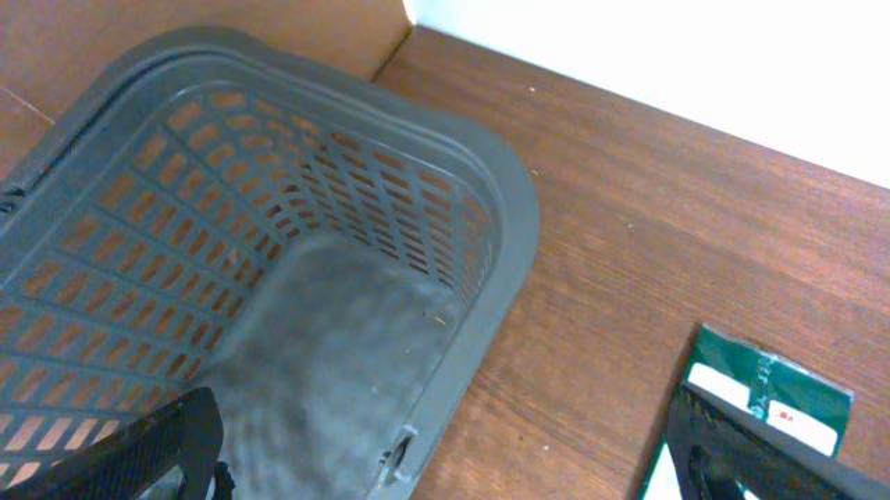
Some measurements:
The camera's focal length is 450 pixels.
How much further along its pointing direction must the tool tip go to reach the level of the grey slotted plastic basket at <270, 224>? The grey slotted plastic basket at <270, 224> is 36.9 cm ahead.
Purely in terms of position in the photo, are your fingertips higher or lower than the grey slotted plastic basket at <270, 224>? In the photo, the fingertips appear lower than the grey slotted plastic basket at <270, 224>.
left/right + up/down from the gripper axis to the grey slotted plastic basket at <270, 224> Aligning the claw with the grey slotted plastic basket at <270, 224> in the tool frame takes 18.6 cm left and 11.2 cm down.
